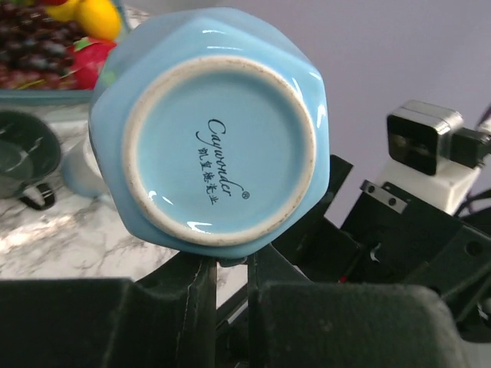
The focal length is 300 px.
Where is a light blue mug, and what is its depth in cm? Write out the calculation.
Pixel: (209, 130)
Endpoints: (92, 145), (327, 124)
Apparent size = √((327 − 92)² + (145 − 124)²) = 236 px
Real size ≈ 6.1 cm
Depth = focal length × real size / apparent size = 300 × 6.1 / 236 = 7.8 cm
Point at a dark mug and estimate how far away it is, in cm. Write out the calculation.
Pixel: (29, 145)
Endpoints: (30, 115), (30, 207)
Apparent size = 207 − 115 = 92 px
Real size ≈ 12.0 cm
Depth = focal length × real size / apparent size = 300 × 12.0 / 92 = 39.1 cm
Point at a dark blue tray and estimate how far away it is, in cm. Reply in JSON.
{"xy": [31, 97], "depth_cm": 37.7}
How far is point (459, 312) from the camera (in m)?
0.161
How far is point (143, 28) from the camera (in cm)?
8.4
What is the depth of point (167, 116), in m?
0.072
